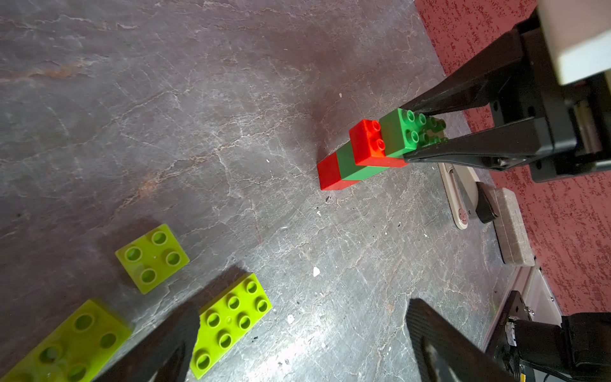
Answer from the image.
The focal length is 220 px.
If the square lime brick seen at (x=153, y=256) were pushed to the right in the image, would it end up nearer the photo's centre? yes
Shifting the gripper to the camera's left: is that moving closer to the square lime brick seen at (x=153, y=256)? yes
